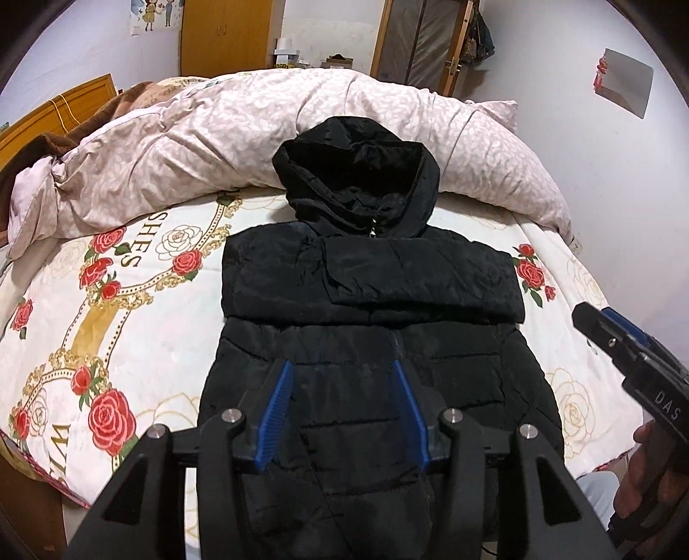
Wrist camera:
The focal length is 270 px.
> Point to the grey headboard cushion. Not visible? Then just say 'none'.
none
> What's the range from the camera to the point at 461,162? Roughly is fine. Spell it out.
fifty-four centimetres
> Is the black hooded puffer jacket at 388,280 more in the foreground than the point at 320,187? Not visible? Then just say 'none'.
yes
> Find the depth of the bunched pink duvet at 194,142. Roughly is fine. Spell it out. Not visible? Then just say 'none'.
forty-five centimetres
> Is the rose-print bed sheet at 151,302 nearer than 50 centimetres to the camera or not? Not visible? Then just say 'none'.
yes
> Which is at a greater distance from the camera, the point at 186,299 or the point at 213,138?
the point at 213,138
